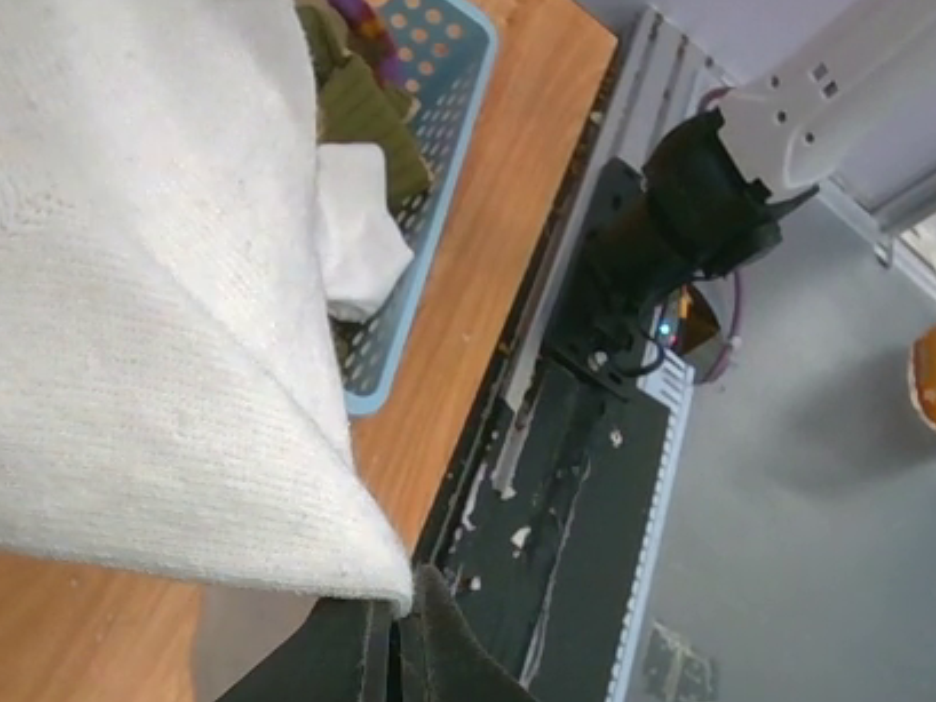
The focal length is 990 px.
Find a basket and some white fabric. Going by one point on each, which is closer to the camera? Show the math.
Basket: pixel (442, 33), depth ≈ 58.1 cm
White fabric: pixel (362, 252), depth ≈ 47.3 cm
Comparison: 47.3 < 58.1
Closer: white fabric
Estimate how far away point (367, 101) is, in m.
0.49
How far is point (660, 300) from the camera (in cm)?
66.2
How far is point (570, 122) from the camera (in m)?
0.73
